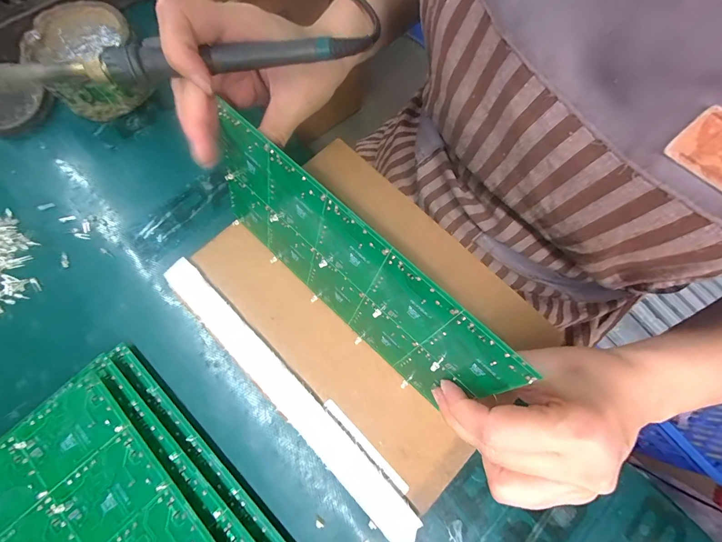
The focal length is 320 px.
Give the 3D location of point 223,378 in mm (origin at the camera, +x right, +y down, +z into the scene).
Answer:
(-104, 81, 243)

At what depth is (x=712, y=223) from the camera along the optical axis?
0.137 metres

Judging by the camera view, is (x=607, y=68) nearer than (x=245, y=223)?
Yes

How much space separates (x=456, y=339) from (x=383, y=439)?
108 millimetres

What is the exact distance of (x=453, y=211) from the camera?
0.305 meters

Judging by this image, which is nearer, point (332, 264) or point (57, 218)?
point (332, 264)

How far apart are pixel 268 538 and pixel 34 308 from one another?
24.4 centimetres

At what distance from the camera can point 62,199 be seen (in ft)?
0.911

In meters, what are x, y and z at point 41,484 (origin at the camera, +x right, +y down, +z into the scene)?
(-0.191, 0.128, 0.194)

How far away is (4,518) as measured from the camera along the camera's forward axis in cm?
18.8

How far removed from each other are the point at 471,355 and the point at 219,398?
183 millimetres

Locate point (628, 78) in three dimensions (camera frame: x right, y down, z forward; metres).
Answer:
(0.111, -0.080, 0.134)

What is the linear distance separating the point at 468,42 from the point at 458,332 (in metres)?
0.159

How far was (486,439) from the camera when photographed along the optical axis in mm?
163

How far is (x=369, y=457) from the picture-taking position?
22.4 centimetres

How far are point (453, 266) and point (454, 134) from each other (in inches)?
4.18

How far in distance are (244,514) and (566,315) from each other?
31.6cm

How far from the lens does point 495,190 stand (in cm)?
22.4

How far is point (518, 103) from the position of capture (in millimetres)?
171

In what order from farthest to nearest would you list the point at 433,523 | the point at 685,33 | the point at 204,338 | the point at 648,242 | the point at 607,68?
the point at 204,338 → the point at 433,523 → the point at 648,242 → the point at 607,68 → the point at 685,33

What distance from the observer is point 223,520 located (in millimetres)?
201

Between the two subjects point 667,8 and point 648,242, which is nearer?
point 667,8

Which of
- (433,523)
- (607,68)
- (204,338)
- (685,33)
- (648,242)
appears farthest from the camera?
(204,338)
